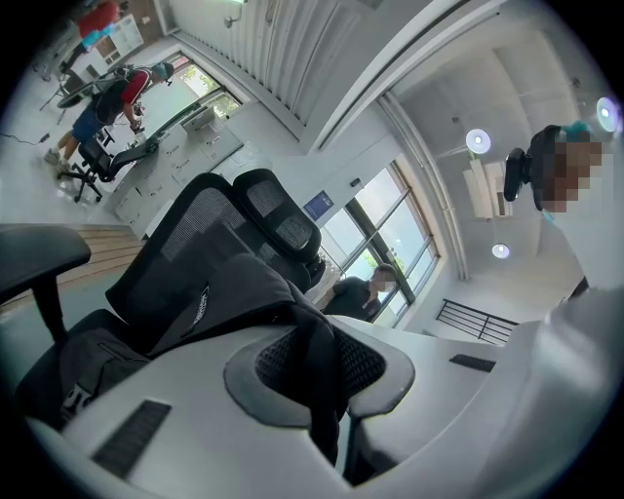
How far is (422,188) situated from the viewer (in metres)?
3.10

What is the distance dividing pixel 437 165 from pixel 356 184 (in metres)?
2.33

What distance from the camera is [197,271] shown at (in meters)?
0.37

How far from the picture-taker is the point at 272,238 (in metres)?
0.49

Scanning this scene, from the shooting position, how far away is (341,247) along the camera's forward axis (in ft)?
9.39

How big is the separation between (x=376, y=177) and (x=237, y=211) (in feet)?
10.96

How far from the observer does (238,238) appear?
0.43 meters

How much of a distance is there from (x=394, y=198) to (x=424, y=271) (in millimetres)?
2493

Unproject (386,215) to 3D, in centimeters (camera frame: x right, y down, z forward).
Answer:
(172.2, -68.2, 312.8)

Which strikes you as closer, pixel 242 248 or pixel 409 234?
pixel 242 248

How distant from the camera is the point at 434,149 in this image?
7.980 ft

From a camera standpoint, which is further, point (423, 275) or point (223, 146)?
point (423, 275)

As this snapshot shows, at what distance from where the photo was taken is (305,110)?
1.77m

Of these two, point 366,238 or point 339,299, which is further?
point 366,238

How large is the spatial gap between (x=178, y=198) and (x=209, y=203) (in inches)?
3.62

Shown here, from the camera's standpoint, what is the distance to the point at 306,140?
1936 millimetres

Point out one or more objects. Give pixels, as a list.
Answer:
- black strap (317, 390)

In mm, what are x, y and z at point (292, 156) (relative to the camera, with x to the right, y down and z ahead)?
(-289, -1415, 2119)
